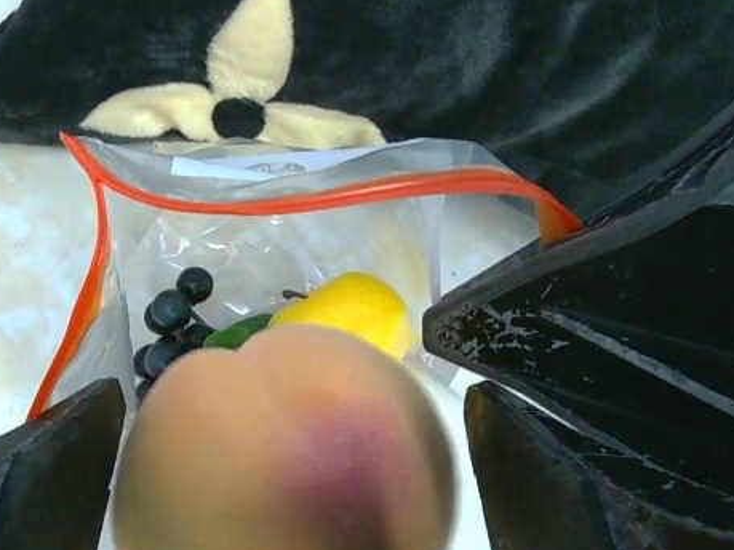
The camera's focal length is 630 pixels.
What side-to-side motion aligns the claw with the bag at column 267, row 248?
1.6 cm left
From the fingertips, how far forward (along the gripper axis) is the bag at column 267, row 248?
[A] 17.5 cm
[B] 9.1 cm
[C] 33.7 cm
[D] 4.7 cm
[A]
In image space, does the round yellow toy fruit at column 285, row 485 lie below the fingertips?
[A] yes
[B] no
[A]
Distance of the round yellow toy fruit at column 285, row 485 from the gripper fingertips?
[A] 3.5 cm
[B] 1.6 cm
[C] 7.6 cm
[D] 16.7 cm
[A]
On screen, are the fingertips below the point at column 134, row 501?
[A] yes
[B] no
[B]
